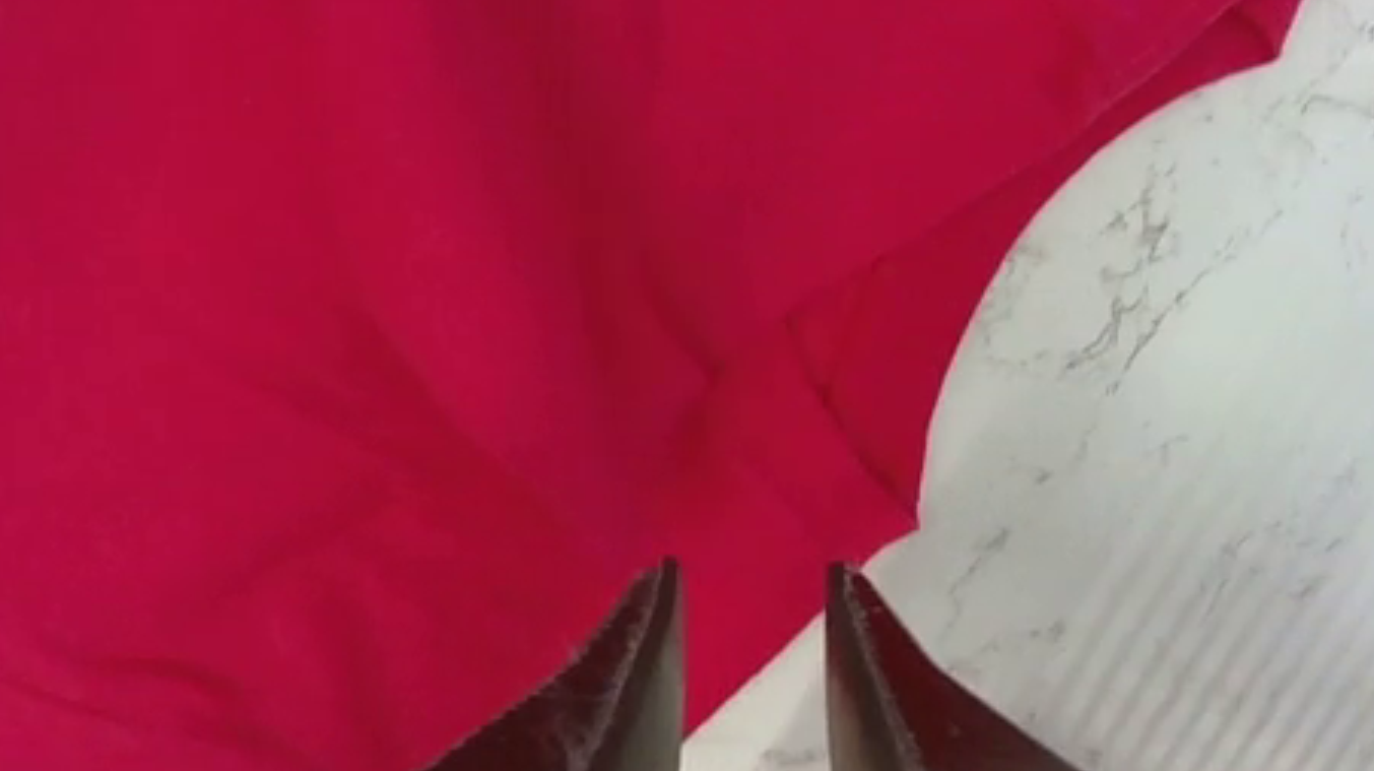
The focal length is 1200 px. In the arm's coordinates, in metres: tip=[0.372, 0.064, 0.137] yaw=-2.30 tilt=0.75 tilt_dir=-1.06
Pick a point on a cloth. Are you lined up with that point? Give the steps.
Cloth: pixel (424, 166)
Spot straight below the gripper: (597, 441)
Offset right in the image ≈ -0.034 m
Offset up in the image ≈ 0.059 m
Image right, in the arm's axes = (cos(yaw), sin(yaw)) = (cos(-2.30), sin(-2.30)) = (-0.666, -0.746)
Image up, in the arm's axes = (-sin(yaw), cos(yaw)) = (0.746, -0.666)
Move = offset right × image right + offset up × image up = -0.034 × (-0.666, -0.746) + 0.059 × (0.746, -0.666) = (0.067, -0.014) m
Target = tip + move = (0.372, 0.064) + (0.067, -0.014) = (0.439, 0.050) m
Distance to move = √(0.067² + (-0.014)²) = 0.068 m
Lined up (within 0.02 m)? 0.068 ≥ 0.02, so no
